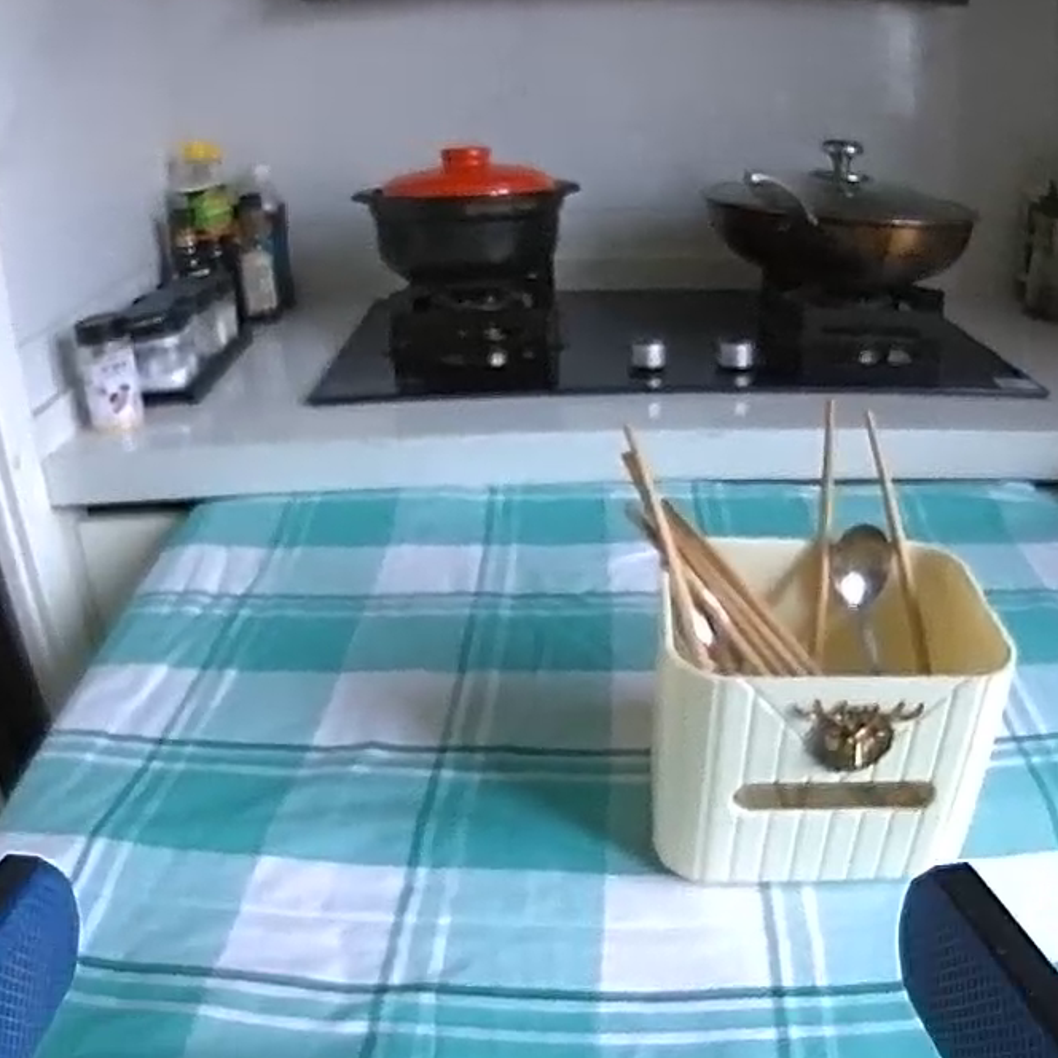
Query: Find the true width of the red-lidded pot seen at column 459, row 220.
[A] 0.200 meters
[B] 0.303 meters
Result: A
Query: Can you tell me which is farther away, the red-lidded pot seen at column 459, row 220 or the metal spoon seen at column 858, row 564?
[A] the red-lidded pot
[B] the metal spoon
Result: A
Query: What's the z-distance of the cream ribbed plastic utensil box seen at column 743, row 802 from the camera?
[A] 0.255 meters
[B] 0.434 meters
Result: B
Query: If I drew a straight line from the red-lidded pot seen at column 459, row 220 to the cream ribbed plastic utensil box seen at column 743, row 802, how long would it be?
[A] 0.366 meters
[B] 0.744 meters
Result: B
